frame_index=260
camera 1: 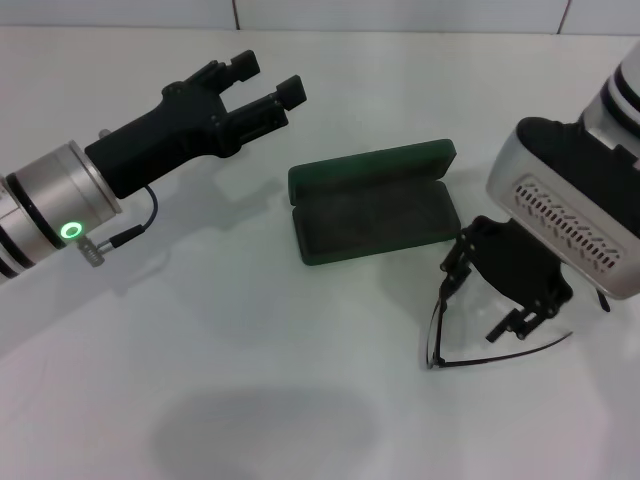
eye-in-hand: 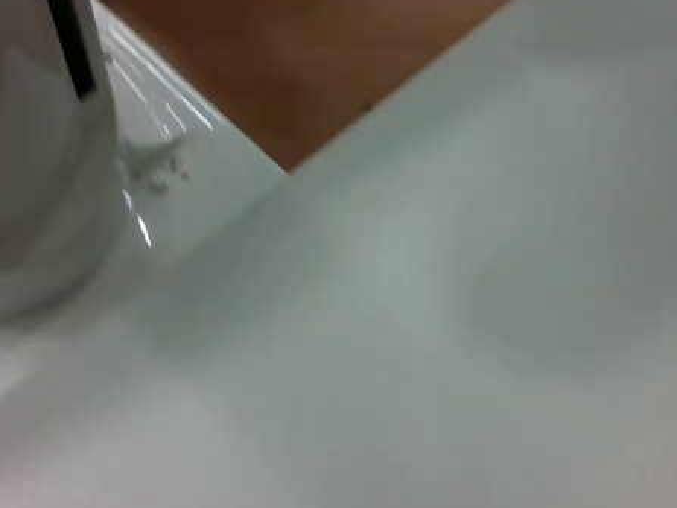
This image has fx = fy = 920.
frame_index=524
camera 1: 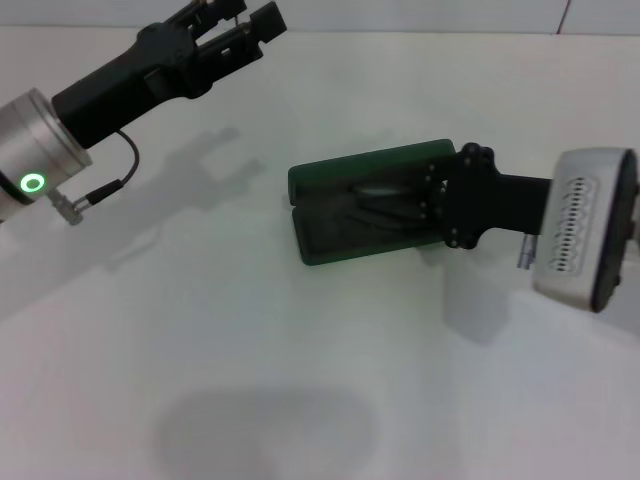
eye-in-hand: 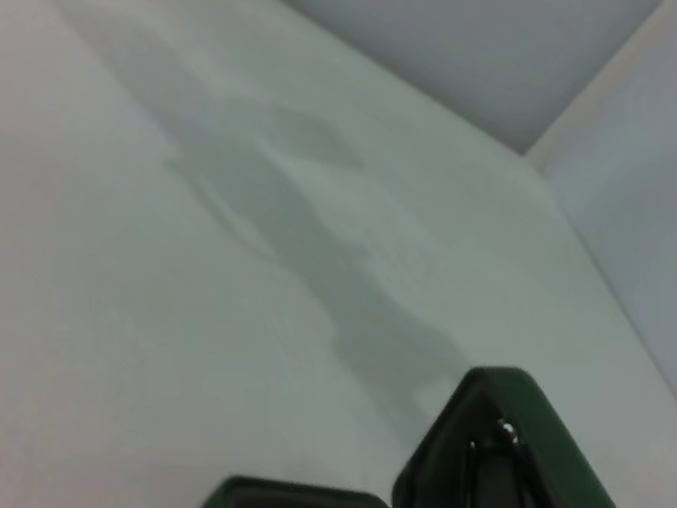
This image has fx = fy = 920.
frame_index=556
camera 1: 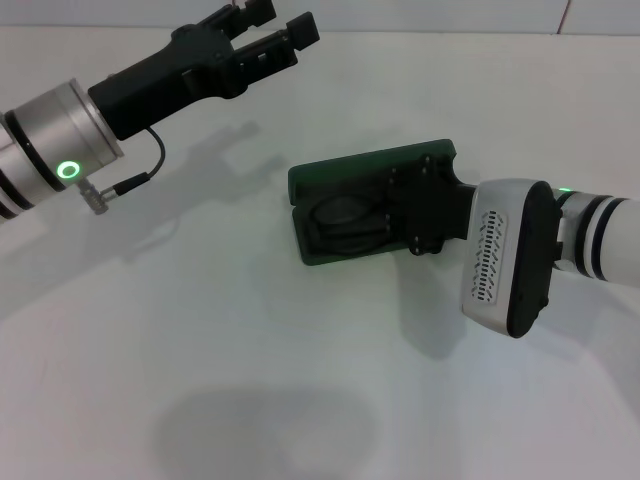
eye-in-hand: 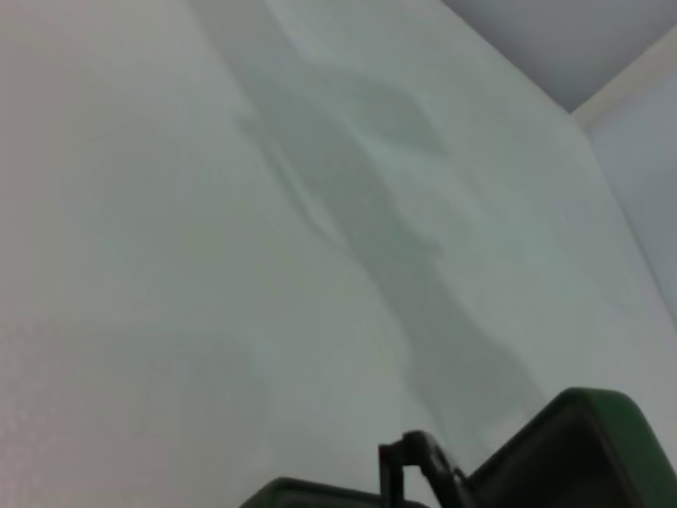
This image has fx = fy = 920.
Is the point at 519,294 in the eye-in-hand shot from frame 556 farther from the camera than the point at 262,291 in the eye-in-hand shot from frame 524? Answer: yes
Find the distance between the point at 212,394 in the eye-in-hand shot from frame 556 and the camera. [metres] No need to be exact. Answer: 0.22 m
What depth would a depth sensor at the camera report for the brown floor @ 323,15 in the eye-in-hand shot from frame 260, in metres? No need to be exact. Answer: 1.02 m
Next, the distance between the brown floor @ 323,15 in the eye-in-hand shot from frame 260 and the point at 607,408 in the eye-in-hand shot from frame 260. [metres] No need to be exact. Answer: 0.81 m
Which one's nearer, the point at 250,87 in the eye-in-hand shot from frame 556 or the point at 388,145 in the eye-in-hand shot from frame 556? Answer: the point at 250,87 in the eye-in-hand shot from frame 556
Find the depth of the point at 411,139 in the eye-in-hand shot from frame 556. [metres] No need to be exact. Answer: 0.41 m
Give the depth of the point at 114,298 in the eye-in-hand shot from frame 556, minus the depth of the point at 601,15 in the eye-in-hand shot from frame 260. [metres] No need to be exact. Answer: -0.11 m
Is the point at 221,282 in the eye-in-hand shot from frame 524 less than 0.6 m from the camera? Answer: yes
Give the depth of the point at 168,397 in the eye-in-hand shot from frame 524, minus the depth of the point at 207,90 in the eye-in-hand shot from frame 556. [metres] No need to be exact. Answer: -0.05 m
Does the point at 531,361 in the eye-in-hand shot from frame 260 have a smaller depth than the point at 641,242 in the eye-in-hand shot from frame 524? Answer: yes
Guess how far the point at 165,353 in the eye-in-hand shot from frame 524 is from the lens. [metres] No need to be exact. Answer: 0.27 m
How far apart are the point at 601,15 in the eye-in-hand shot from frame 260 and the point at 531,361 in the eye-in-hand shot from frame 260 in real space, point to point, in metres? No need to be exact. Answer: 0.13 m
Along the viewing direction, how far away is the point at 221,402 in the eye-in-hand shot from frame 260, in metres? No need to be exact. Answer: 0.27 m
